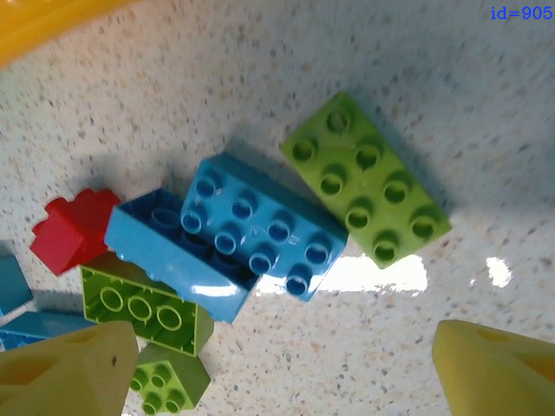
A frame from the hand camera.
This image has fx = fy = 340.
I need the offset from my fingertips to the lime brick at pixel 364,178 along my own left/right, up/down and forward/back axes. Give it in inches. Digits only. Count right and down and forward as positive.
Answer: (+1.2, -1.1, +1.9)
